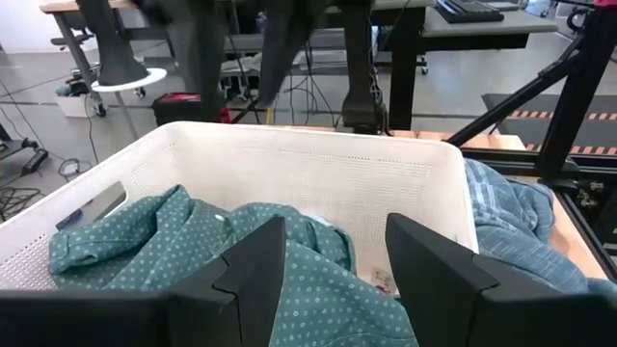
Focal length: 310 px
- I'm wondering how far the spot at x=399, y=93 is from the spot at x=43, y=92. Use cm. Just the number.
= 457.0
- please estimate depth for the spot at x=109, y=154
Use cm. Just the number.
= 255.6
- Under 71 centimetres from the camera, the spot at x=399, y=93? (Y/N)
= N
